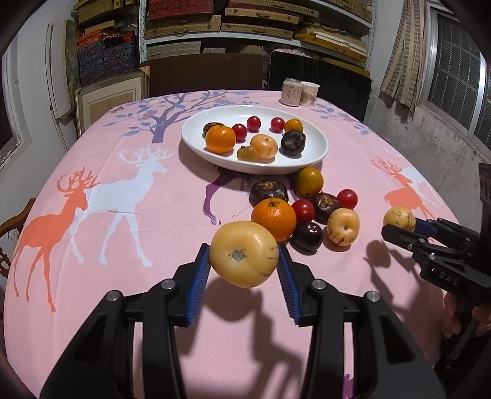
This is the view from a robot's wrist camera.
Input: A gripper sweeps horizontally across the image from the left edge to the right edge. Which does it pass first, the pale yellow fruit at (244, 254) or the small brownish-yellow fruit at (399, 216)?
Output: the pale yellow fruit
Input: After spinning the image a half circle, would the small brownish-yellow fruit at (399, 216) lie left or right of centre?
Output: left
